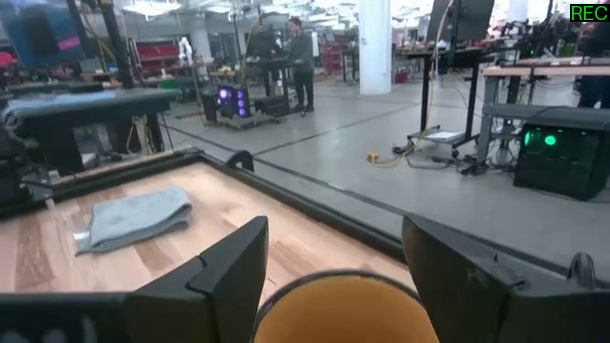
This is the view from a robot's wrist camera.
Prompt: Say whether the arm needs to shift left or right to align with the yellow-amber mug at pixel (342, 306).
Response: right

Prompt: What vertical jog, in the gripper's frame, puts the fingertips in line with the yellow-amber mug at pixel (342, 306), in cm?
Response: down: 10.8

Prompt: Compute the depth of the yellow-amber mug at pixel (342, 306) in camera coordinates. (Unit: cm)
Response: 21.5

